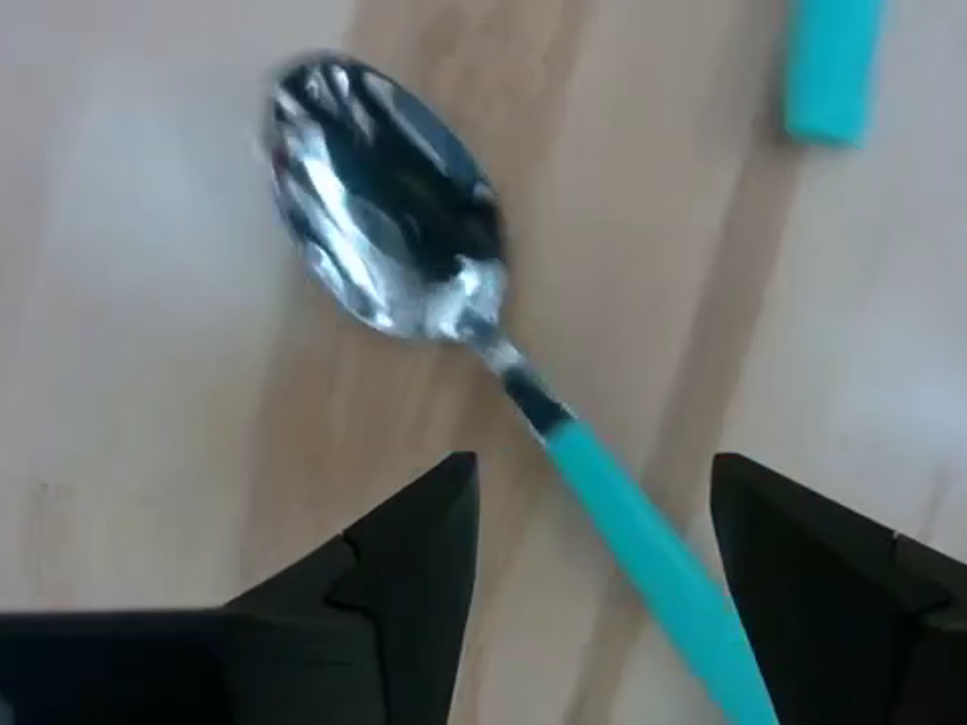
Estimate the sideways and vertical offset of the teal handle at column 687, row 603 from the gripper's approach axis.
24 mm to the right, 44 mm down
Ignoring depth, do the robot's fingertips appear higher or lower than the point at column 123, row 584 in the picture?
higher
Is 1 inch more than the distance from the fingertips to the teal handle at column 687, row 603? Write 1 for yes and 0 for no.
0
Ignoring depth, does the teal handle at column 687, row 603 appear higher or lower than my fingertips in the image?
lower
